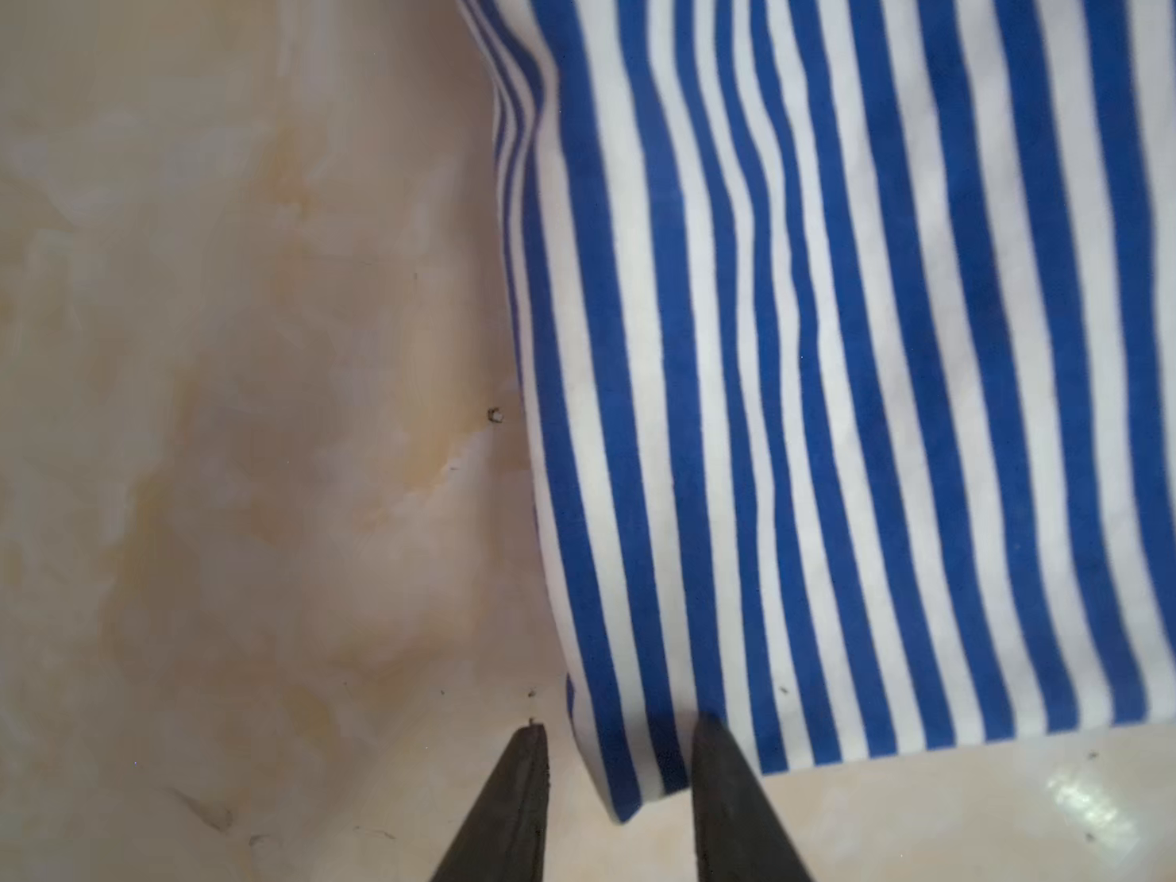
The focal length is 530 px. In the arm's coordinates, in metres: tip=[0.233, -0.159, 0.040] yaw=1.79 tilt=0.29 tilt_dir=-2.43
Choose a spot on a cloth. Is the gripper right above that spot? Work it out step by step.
Cloth: at (942, 295)
Spot straight below the gripper: (609, 753)
Gap right in the image ≈ 0.054 m
Gap up in the image ≈ 0.076 m
Image right, in the arm's axes = (cos(yaw), sin(yaw)) = (cos(1.79), sin(1.79)) = (-0.217, 0.976)
Image up, in the arm's axes = (-sin(yaw), cos(yaw)) = (-0.976, -0.217)
Move = gap right * image right + gap up * image up = 0.054 * (-0.217, 0.976) + 0.076 * (-0.976, -0.217) = (-0.086, 0.036) m
New position = tip + move = (0.233, -0.159) + (-0.086, 0.036) = (0.147, -0.123) m
Distance to move = sqrt((-0.086)^2 + 0.036^2) = 0.093 m
Lined up (within 0.02 m)? 0.093 >= 0.02, so no
